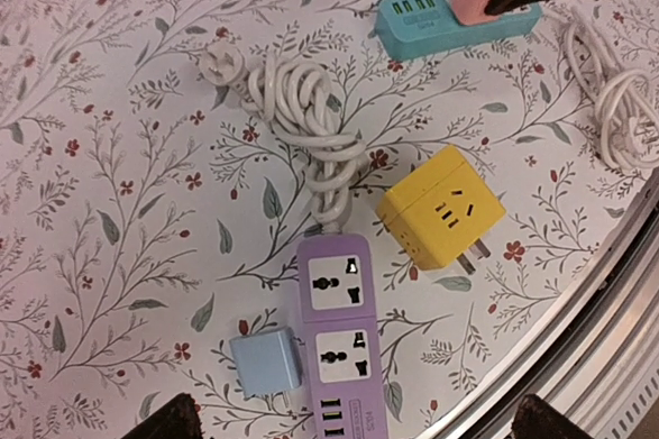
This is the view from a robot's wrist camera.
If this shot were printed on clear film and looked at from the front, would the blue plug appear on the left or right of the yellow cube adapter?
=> left
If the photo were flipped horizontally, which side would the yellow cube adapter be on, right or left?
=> left
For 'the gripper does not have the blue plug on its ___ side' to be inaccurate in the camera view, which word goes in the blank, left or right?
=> left
